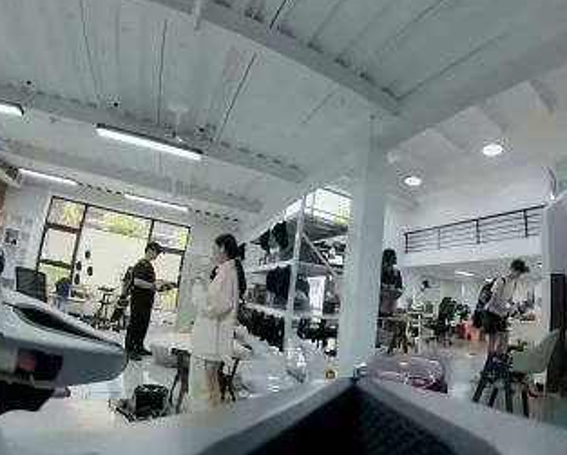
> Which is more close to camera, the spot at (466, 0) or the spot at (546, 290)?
the spot at (466, 0)
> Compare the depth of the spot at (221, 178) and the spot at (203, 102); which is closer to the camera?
the spot at (203, 102)
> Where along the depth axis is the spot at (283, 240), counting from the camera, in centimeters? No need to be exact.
248 centimeters
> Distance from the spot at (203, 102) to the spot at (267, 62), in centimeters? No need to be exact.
93 centimeters
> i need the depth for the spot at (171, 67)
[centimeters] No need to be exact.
229 centimeters
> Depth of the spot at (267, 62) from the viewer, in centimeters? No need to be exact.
206 centimeters
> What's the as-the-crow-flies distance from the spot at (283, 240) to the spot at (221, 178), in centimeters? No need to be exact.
251 centimeters
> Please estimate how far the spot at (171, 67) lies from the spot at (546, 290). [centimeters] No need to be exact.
424 centimeters
